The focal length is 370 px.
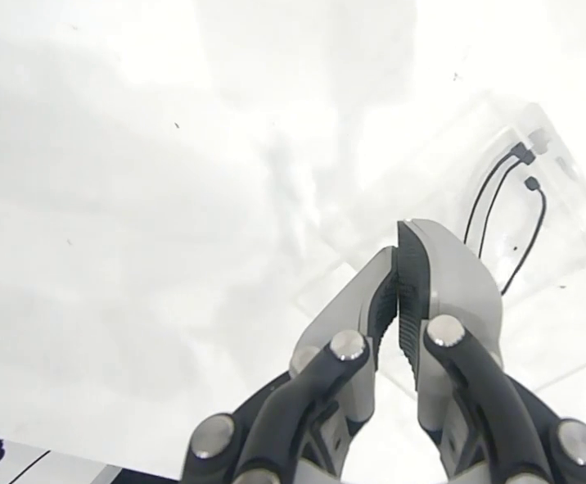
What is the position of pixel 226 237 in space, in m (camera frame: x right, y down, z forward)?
(-0.025, -0.002, 0.166)

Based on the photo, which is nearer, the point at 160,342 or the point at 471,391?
the point at 471,391

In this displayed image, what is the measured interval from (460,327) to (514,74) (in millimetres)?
94

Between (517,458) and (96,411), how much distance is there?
0.242 metres

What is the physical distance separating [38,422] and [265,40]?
247 mm

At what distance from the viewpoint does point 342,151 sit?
0.136 m

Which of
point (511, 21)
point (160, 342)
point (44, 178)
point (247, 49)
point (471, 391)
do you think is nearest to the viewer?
point (471, 391)

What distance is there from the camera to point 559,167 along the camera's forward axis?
0.381 feet

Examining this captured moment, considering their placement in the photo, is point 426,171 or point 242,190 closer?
point 426,171

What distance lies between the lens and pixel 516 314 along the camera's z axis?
0.489ft

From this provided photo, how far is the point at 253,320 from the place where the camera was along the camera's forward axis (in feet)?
0.606

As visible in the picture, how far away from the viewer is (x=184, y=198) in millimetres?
162

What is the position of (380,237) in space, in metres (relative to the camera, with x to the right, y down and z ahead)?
(0.037, -0.002, 0.148)

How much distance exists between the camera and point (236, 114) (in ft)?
0.459

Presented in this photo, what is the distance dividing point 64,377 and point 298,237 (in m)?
0.154

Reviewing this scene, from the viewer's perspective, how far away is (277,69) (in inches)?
5.08

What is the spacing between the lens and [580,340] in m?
0.147

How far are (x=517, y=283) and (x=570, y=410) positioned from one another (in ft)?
0.318

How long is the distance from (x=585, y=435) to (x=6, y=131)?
0.660ft

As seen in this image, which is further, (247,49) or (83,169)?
(83,169)

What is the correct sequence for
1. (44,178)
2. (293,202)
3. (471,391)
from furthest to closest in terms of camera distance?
(44,178)
(293,202)
(471,391)

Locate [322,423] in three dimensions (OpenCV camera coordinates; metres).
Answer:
(0.006, 0.036, 0.073)

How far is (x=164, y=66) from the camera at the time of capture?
0.139 m
